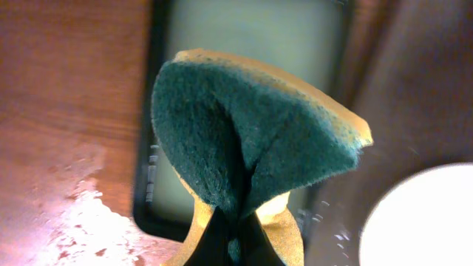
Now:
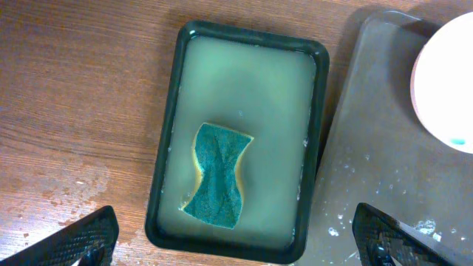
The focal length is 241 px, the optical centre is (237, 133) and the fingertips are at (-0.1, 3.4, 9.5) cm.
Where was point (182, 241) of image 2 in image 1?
[171, 225]
